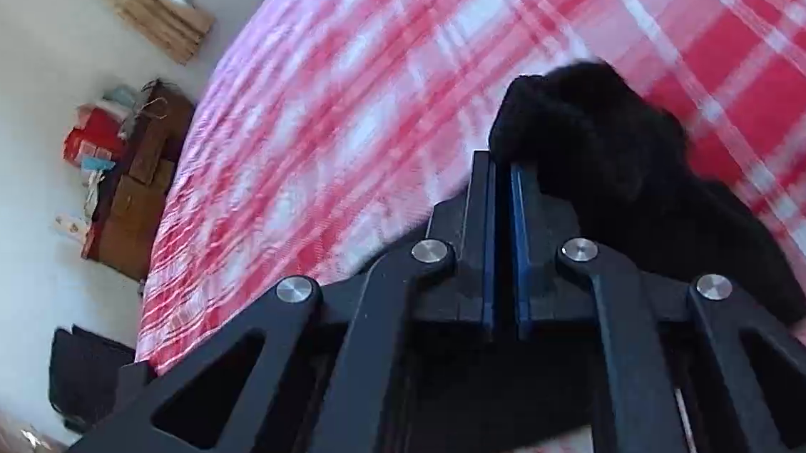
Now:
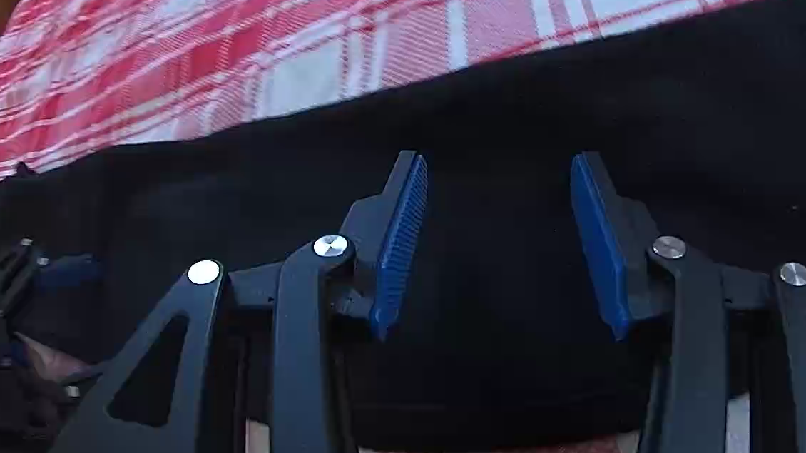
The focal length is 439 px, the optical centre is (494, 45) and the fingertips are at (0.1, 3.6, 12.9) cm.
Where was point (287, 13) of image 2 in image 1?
[346, 208]
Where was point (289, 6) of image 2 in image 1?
[346, 203]
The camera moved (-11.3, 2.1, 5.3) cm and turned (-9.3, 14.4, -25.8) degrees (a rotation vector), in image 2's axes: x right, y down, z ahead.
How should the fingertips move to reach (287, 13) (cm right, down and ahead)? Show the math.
Match in image 1: (346, 208)
Lens distortion: too large to triangulate
Estimated depth ≈ 25.8 cm
Right of the camera ≈ -13.2 cm
Down from the camera ≈ -2.1 cm
From the fingertips = (right, down, depth) − fingertips = (-13.2, -2.1, 25.8) − (0.1, 3.6, 12.9) = (-13.3, -5.7, 12.9) cm
If I closed now, would that point be between the fingertips? no
